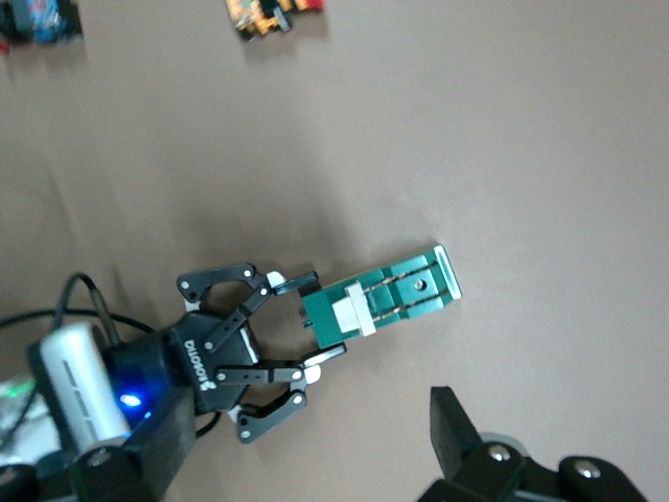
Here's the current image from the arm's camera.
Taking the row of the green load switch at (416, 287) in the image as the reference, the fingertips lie below it.
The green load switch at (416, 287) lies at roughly 30.2 centimeters from the camera.
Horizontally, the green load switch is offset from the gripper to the right.
